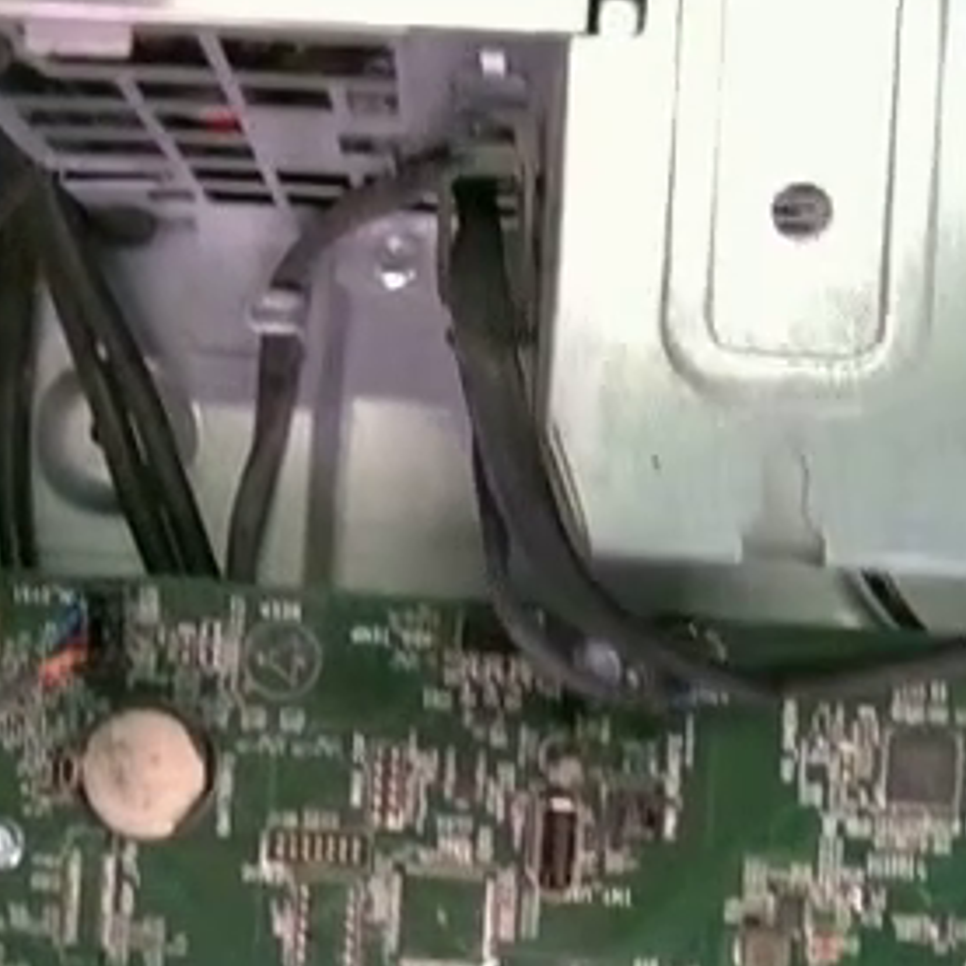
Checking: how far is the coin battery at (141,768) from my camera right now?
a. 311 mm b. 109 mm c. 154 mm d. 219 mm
d.

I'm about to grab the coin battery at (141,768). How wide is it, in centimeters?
2.0 cm

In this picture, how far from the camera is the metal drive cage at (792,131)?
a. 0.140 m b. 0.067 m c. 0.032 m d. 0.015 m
a.

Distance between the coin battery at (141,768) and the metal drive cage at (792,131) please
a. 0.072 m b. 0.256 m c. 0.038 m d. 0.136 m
d.

